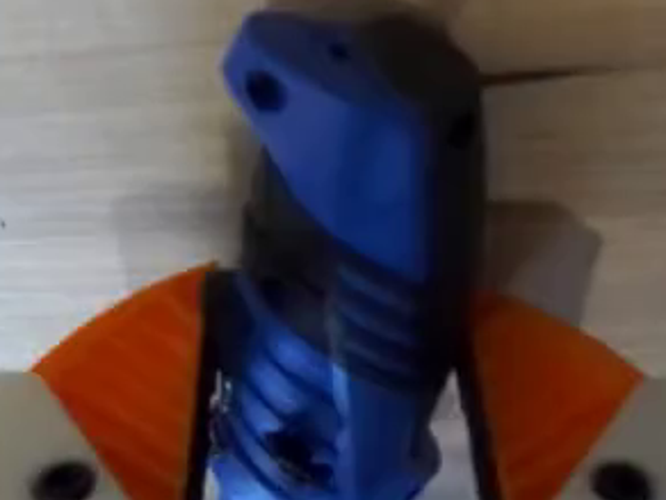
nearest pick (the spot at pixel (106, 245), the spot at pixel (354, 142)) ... the spot at pixel (354, 142)
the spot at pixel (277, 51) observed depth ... 165 millimeters
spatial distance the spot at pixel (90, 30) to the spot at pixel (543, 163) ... 96 millimeters
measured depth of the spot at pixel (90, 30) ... 166 millimeters
